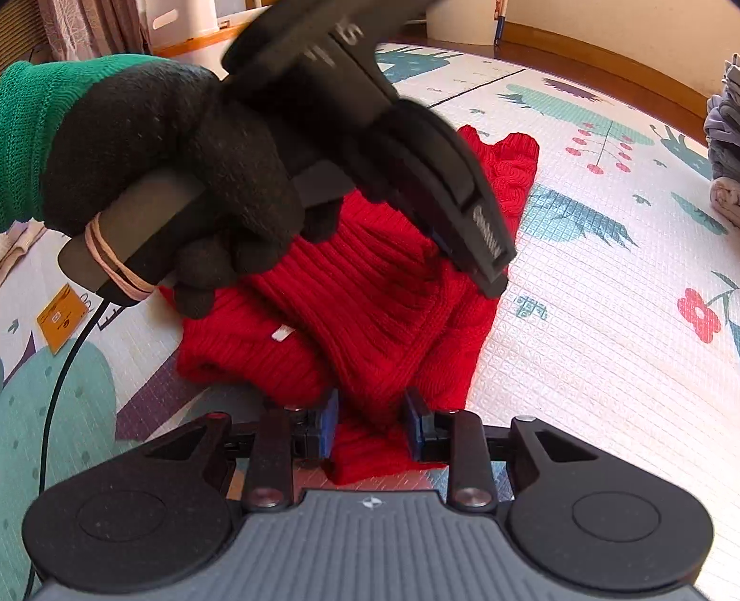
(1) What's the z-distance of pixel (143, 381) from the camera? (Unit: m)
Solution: About 0.202 metres.
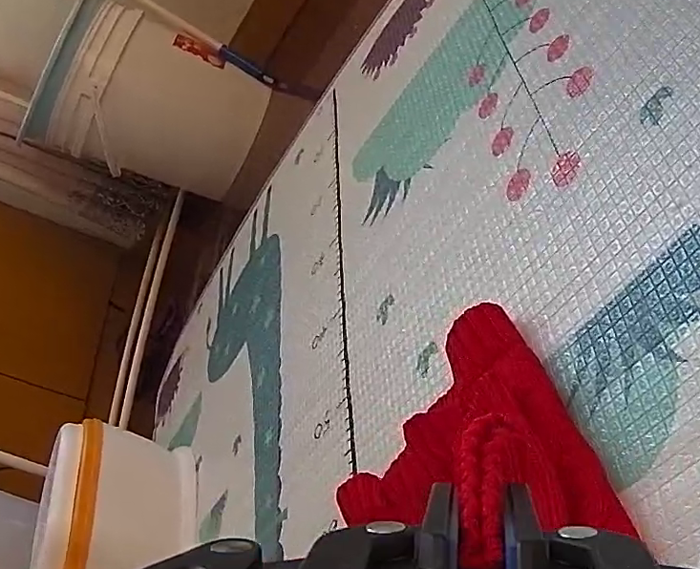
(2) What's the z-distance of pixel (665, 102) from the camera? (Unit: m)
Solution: About 0.344 metres.
